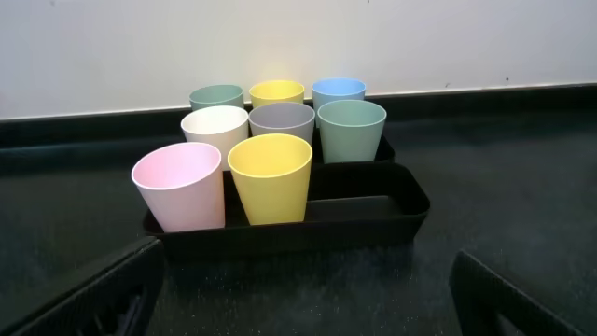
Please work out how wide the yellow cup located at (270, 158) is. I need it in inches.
2.5 in
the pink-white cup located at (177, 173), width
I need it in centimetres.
6.6 cm
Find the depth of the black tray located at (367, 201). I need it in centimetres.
33.7 cm
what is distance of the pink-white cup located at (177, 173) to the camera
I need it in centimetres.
28.6 cm
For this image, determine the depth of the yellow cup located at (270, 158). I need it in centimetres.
30.0 cm
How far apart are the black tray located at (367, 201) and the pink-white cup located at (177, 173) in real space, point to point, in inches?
8.0 in
